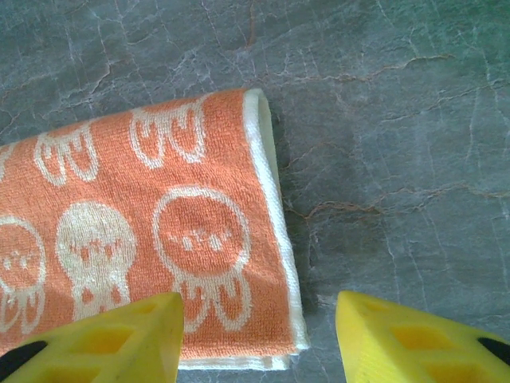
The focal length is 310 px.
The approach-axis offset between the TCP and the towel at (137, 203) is 6 centimeters.
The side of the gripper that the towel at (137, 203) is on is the left.
